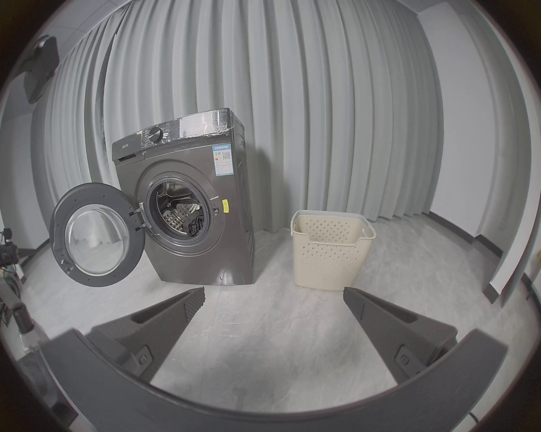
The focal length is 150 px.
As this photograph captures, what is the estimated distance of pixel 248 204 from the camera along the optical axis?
79.7 cm

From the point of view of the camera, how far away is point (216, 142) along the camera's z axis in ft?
1.521

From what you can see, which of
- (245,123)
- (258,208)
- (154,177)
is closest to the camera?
(154,177)

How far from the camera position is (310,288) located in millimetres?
731

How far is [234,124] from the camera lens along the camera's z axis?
486 millimetres

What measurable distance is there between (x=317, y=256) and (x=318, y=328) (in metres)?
0.325

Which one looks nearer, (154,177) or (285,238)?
(154,177)

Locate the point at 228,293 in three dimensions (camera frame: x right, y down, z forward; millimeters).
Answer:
(-229, 423, 725)

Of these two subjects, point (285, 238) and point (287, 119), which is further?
point (285, 238)

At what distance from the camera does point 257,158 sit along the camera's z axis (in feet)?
3.456

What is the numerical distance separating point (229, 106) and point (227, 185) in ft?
2.447

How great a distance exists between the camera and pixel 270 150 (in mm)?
989

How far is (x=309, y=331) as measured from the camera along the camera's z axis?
0.515 m

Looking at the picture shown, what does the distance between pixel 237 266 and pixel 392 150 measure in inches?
61.30

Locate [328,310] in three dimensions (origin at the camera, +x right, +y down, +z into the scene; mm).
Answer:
(275, 453, 599)

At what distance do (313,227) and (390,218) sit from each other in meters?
1.163

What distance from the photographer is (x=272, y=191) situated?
1104 mm

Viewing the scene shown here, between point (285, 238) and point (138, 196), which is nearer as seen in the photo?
point (138, 196)

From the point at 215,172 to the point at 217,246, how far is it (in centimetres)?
33.3

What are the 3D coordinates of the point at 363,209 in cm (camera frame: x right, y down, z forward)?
(88.4, -6.1, 126.7)

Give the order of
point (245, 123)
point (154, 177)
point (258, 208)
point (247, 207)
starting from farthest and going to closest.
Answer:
point (258, 208)
point (245, 123)
point (247, 207)
point (154, 177)

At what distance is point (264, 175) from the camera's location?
1.088m

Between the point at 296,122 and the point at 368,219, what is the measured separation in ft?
3.786
